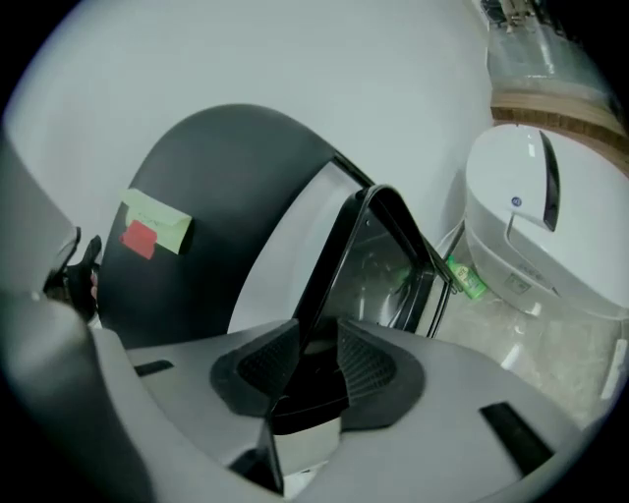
the point at (404, 128) or the point at (294, 125) in front: the point at (294, 125)
the point at (247, 297) observed depth: 28.0 cm
the point at (294, 125) / the point at (404, 128) distance: 27.5 cm
distance camera to the point at (424, 133): 27.9 cm
the point at (247, 297) to the point at (413, 132) dist: 54.0 cm
viewer distance to the point at (445, 325): 51.4 cm
